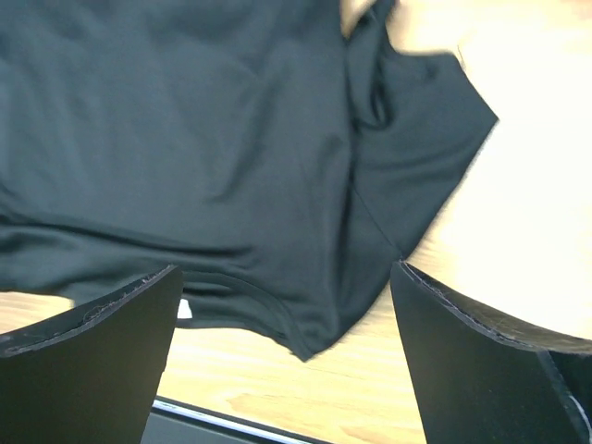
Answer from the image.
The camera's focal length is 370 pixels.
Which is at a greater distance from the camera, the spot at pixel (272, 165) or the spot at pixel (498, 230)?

the spot at pixel (272, 165)

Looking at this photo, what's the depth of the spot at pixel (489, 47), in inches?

9.1 inches

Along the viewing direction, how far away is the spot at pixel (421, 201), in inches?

10.2 inches

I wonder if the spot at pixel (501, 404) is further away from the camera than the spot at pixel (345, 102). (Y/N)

N

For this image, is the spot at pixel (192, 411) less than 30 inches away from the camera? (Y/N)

Y

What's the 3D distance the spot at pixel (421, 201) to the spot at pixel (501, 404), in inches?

8.0 inches

